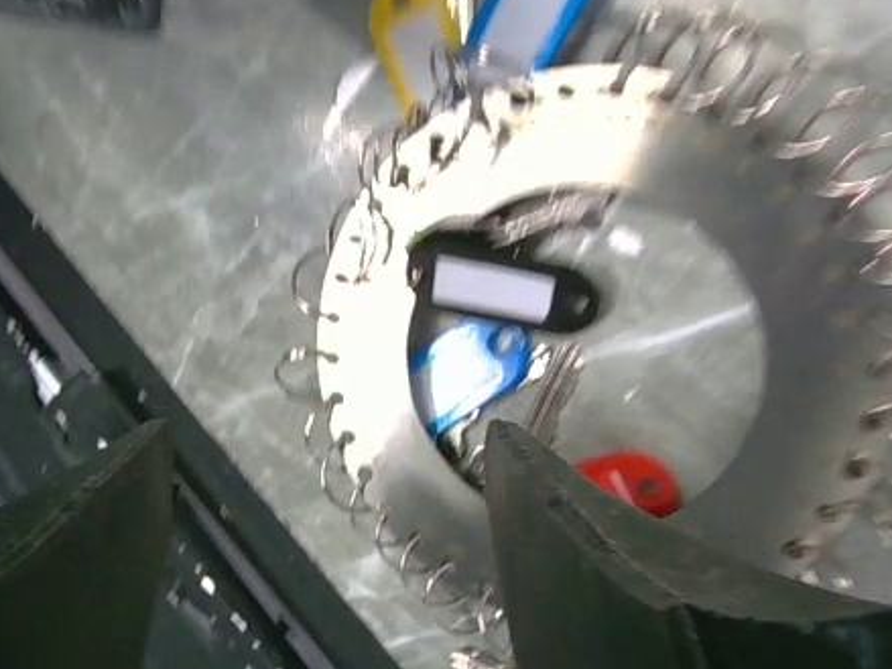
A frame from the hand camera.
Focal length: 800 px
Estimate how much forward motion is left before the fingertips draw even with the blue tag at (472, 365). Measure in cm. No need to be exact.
5 centimetres
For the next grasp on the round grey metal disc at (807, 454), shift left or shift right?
Right
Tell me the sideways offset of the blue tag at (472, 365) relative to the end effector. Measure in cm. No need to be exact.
4 centimetres right
